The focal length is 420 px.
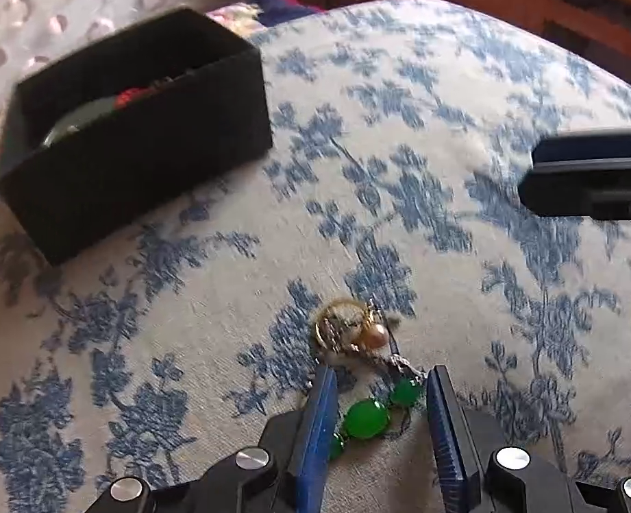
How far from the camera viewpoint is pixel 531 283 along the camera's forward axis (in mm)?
147

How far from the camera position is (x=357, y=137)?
0.214m

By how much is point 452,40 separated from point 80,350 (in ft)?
1.082

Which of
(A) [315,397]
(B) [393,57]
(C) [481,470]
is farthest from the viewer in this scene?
(B) [393,57]

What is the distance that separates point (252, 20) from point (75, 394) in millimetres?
1277

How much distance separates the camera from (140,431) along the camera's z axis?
124 mm

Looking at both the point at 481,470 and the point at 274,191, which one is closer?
the point at 481,470

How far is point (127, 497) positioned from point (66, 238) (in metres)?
0.141

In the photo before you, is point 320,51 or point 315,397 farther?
point 320,51

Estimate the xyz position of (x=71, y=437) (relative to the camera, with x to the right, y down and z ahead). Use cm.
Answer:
(-9.1, 6.2, 12.4)

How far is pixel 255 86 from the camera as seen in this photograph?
0.178 m

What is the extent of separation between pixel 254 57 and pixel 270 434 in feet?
0.489

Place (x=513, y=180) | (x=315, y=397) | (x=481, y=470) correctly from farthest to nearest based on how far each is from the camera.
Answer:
(x=513, y=180), (x=315, y=397), (x=481, y=470)

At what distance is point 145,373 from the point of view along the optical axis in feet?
0.454

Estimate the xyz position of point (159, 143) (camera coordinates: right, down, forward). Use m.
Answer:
(-0.069, -0.048, 0.170)

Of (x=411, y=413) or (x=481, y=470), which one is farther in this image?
(x=411, y=413)

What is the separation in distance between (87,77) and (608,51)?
4.834 ft

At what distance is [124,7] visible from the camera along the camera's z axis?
1575mm

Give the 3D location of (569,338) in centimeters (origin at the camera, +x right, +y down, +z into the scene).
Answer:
(9.1, 2.9, 13.0)

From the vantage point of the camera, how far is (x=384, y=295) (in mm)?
150

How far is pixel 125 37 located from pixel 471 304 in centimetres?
25.7

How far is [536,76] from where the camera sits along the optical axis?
10.12 inches

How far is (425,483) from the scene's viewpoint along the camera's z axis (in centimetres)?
10.7
